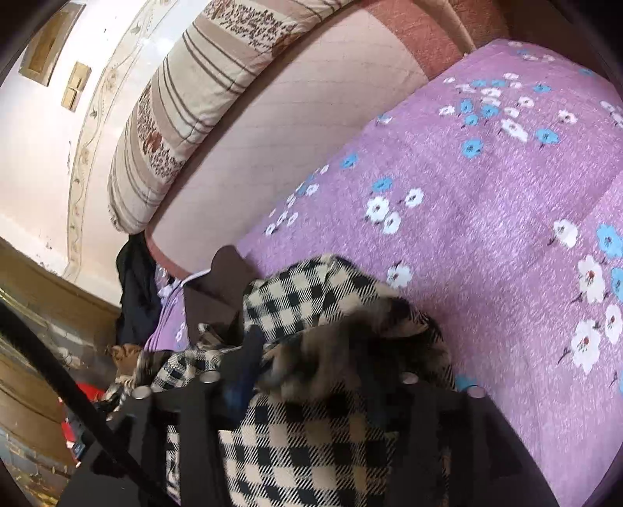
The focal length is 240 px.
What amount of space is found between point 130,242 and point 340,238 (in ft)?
2.64

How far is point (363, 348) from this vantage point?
0.321 feet

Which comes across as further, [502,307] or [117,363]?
[117,363]

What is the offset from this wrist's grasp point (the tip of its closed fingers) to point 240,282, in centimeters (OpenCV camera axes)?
(-8.3, -2.0, 15.9)

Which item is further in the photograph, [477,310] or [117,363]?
[117,363]

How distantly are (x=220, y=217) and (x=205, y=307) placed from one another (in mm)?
192

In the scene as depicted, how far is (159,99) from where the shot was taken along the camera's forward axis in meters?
0.30

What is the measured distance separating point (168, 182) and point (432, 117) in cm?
42.9

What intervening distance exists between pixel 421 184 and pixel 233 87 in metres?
0.29

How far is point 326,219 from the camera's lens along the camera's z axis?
26.1 centimetres

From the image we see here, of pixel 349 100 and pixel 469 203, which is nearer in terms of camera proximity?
pixel 469 203

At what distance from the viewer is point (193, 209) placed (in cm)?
41.8

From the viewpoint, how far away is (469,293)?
0.12m

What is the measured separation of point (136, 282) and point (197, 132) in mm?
573

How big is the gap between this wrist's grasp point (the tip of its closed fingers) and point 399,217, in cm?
12.4

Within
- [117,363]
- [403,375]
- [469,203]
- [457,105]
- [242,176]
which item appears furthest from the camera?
[117,363]

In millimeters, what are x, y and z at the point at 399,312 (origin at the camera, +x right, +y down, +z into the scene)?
(49, 23, 117)

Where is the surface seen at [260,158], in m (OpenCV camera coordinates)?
(-0.074, -0.175, 0.348)

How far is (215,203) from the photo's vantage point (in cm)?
40.5

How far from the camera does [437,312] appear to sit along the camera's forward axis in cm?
13.2

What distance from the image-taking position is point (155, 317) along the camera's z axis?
56.3cm

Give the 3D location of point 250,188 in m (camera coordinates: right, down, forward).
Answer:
(-0.095, -0.136, 0.383)

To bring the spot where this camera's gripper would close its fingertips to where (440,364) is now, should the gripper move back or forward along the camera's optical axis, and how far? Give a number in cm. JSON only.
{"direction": "back", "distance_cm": 2.2}

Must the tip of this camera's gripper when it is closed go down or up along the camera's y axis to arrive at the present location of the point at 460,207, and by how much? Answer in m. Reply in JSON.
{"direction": "up", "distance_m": 0.082}

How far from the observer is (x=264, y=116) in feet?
1.00

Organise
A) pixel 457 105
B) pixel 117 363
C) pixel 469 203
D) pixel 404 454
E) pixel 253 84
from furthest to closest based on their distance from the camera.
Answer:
pixel 117 363 > pixel 253 84 > pixel 457 105 > pixel 469 203 > pixel 404 454

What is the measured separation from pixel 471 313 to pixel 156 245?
610 millimetres
